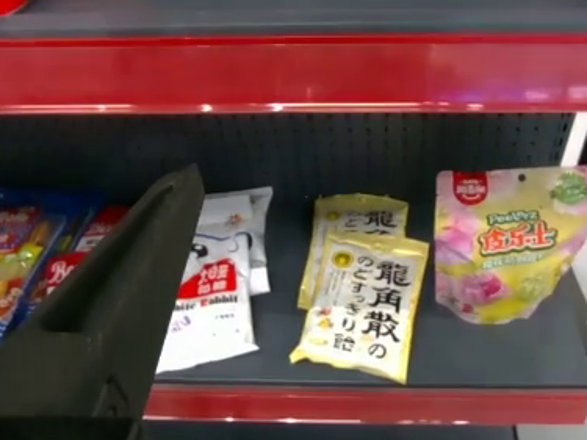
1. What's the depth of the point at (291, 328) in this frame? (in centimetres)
Close to 63.3 centimetres.
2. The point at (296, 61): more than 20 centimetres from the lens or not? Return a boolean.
true
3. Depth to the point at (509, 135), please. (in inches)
About 26.1 inches from the camera.
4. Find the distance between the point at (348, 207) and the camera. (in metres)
Around 0.734 metres.
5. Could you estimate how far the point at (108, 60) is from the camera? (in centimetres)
That's 27.9 centimetres.
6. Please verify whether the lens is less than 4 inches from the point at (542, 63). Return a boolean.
false
